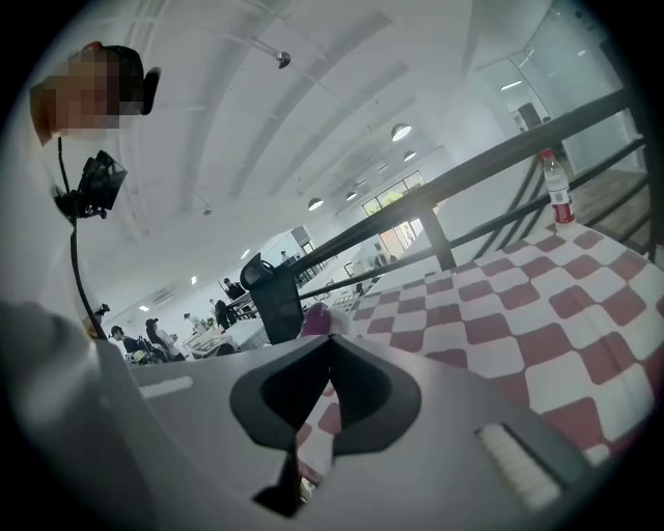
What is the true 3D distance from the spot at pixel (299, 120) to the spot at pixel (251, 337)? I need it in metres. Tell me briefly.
Somewhere around 4.109 metres.
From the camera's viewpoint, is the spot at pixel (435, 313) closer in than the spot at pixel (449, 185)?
Yes
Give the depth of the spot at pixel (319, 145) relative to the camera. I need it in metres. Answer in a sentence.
I'd estimate 3.795 metres.
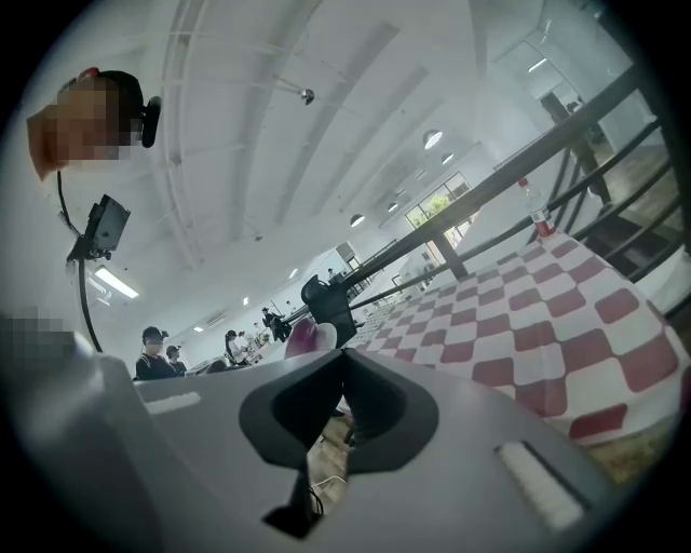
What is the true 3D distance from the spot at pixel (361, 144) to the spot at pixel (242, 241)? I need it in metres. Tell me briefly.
Somewhere around 4.381 metres.
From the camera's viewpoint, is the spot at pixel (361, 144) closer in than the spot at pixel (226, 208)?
No
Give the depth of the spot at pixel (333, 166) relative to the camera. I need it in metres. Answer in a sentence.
I'd estimate 4.018 metres.
